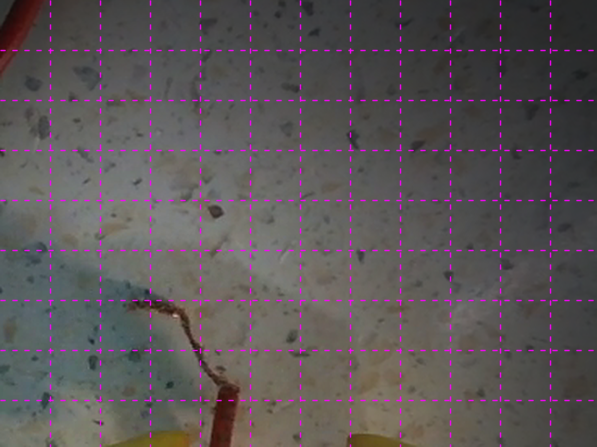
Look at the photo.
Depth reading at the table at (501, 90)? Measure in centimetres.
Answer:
Estimated at 8.9 cm.
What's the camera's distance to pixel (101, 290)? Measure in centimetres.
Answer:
It's 9.2 cm away.
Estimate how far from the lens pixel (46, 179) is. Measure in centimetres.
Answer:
About 8.8 cm.
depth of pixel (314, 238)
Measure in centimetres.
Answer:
9.2 cm from the camera.
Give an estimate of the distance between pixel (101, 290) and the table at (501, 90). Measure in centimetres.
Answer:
I'd say 6.3 cm.
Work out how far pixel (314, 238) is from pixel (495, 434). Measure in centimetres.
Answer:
Estimated: 4.3 cm.
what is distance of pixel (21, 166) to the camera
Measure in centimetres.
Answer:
Pixel (21, 166) sits about 8.7 cm away.
